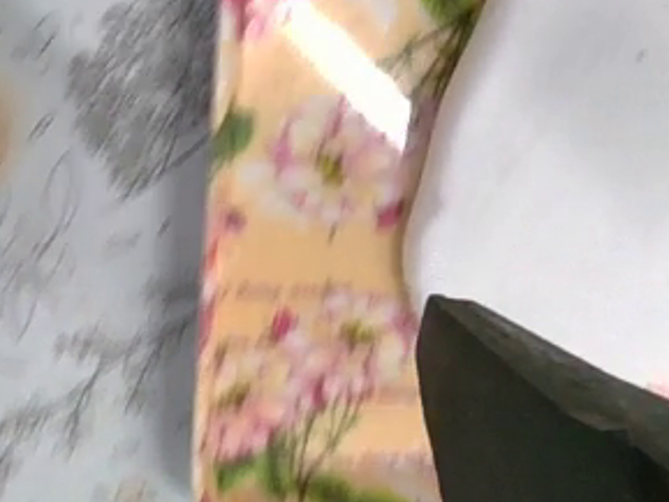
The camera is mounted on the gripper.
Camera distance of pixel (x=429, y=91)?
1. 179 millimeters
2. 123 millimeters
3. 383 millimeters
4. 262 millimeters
4.
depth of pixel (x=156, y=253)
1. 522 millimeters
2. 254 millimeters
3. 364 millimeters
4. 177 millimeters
2.
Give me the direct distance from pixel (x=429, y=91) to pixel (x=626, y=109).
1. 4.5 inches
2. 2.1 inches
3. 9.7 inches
2.
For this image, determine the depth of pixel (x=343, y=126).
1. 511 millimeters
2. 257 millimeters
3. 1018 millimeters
2.
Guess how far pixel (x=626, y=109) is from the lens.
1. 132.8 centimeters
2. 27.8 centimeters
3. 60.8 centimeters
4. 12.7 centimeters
2.
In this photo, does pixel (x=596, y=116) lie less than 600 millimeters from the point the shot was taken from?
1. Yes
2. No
1.
